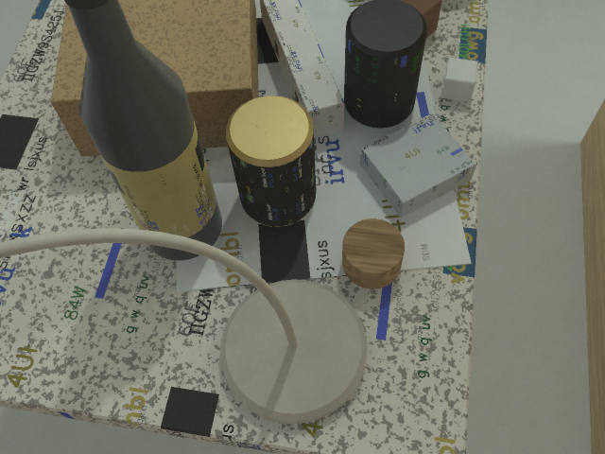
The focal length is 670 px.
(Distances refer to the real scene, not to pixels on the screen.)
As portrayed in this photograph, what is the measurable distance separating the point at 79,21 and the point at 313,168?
0.25 m

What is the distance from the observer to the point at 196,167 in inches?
20.77

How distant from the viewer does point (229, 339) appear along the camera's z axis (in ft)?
1.86

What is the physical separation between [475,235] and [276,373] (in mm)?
228

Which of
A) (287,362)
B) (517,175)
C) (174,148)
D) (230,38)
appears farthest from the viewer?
(517,175)

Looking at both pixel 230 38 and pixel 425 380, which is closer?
pixel 425 380

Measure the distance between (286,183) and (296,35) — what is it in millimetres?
204

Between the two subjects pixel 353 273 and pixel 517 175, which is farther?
pixel 517 175

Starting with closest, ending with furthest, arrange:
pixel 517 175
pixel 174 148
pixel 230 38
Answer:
pixel 174 148
pixel 230 38
pixel 517 175

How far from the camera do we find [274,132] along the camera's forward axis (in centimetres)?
55.2

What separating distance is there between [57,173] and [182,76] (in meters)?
0.17

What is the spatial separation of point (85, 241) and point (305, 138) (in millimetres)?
266

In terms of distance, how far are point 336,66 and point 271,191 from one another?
0.22m

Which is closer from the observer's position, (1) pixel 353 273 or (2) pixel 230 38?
(1) pixel 353 273

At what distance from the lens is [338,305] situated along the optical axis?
57.7 cm

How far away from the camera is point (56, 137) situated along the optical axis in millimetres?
699

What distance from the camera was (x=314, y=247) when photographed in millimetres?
623

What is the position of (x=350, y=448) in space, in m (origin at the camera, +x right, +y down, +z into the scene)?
(0.038, 0.179, 0.537)

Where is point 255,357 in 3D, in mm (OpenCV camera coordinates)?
(-39, 109, 558)

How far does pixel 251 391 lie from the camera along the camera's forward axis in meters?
0.54

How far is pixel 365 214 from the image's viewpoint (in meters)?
0.64

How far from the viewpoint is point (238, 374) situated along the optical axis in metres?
0.55

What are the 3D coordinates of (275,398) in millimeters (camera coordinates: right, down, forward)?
(-22, 139, 540)
